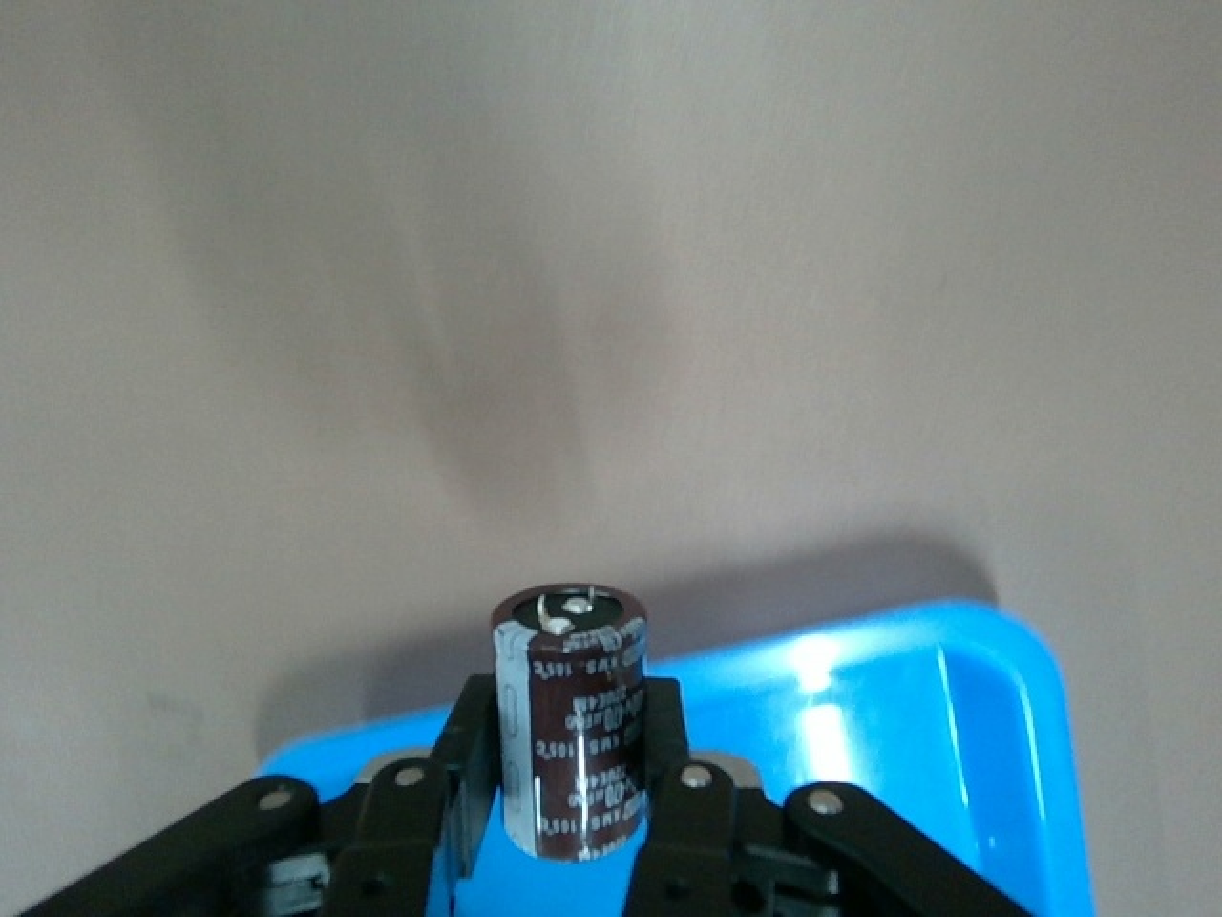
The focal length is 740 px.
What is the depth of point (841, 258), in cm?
22.3
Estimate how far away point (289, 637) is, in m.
0.256
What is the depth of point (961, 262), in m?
0.223
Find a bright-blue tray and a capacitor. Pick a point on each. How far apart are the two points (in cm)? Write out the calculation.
Bright-blue tray: at (927, 705), depth ≈ 25.4 cm
Capacitor: at (569, 640), depth ≈ 13.1 cm
Difference across the image ≈ 12.6 cm
Depth difference = 25.4 - 13.1 = 12.3 cm
Total distance = √(difference across the image² + depth difference²) = √(12.6² + 12.3²) = 17.6 cm
